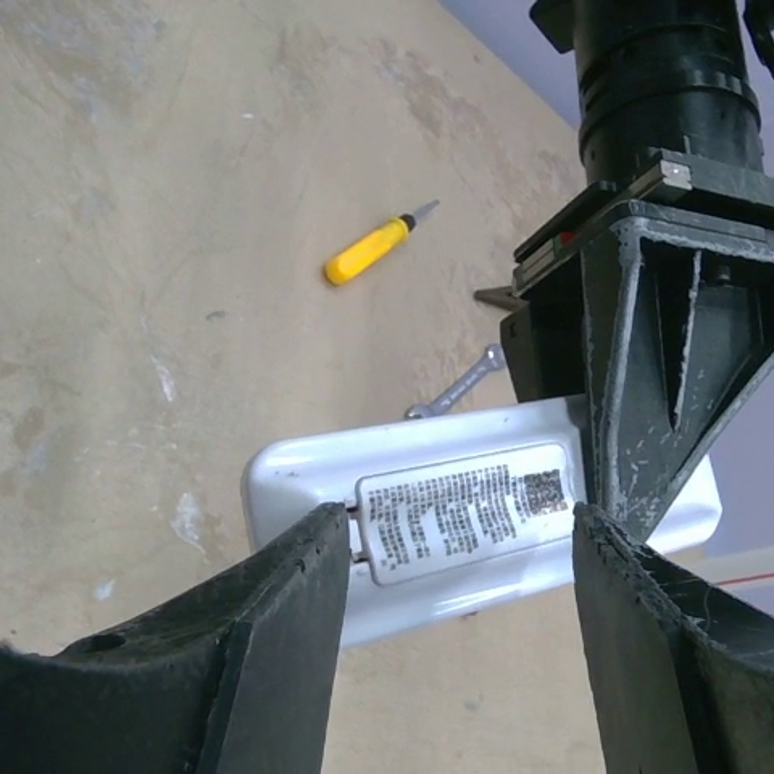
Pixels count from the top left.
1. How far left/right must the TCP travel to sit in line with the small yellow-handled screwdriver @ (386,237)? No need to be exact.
With respect to the gripper tips, the lateral displacement of the small yellow-handled screwdriver @ (386,237) is 56 mm left.
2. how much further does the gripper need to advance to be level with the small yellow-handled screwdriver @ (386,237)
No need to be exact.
The axial distance from the jaws to the small yellow-handled screwdriver @ (386,237) is 322 mm.
